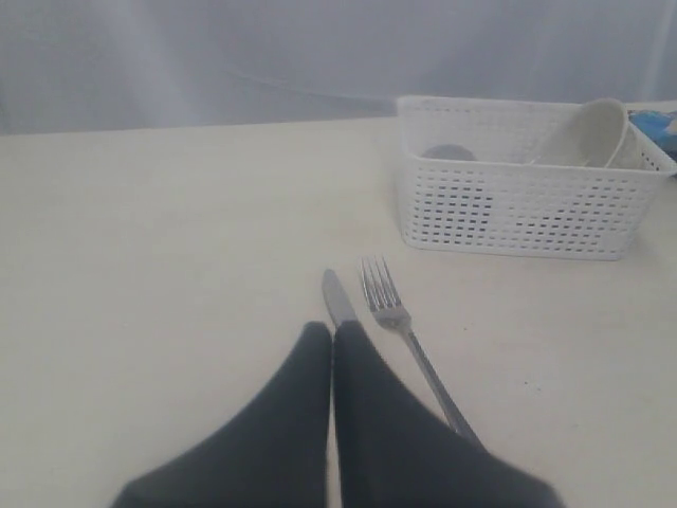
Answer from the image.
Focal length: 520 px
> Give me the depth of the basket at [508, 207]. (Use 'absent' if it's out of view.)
425 millimetres.
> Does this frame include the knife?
Yes.
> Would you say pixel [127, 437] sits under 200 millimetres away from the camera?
No.
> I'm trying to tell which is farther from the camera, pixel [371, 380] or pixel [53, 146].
Pixel [53, 146].
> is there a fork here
Yes.
